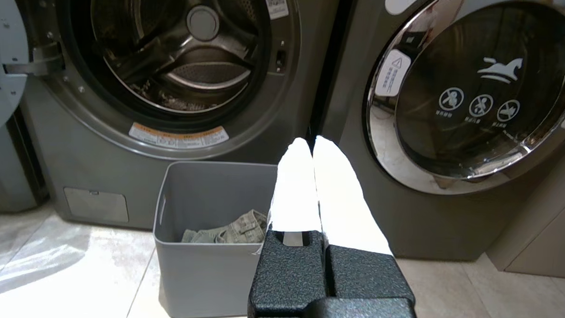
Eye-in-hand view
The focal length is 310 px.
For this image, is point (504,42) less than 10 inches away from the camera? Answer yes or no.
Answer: no
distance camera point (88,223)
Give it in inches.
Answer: around 35.9 inches
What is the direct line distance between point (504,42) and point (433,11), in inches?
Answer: around 7.3 inches
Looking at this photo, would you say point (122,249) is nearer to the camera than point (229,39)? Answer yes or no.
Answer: yes
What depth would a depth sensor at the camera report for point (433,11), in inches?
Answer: around 23.4 inches
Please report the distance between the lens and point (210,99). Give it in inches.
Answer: around 44.1 inches
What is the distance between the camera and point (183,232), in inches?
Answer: around 34.0 inches
